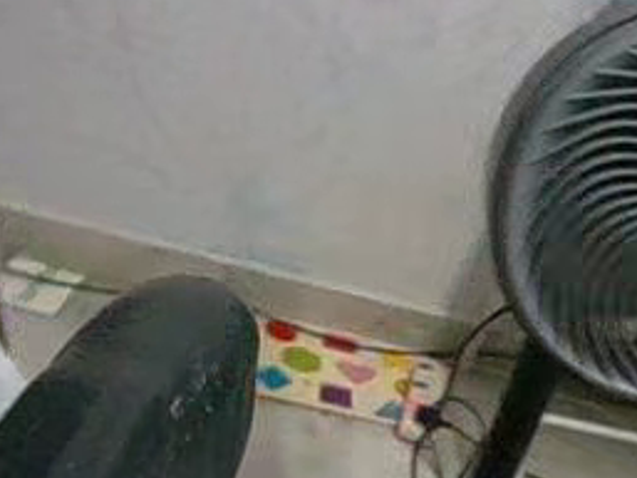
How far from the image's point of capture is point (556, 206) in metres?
0.62

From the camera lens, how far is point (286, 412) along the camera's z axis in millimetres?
1372

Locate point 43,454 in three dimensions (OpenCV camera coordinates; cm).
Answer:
(-1.7, 1.4, 6.8)

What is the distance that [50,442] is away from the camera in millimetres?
69

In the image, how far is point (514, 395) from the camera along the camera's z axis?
2.611 feet

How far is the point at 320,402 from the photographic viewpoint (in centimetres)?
142.2

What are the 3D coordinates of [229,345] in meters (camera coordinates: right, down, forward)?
(-0.007, 0.009, 0.091)

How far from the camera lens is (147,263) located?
1.50 metres

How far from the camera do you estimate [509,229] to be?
61.7cm

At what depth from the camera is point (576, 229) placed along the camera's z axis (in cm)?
62.1

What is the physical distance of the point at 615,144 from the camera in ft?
1.97
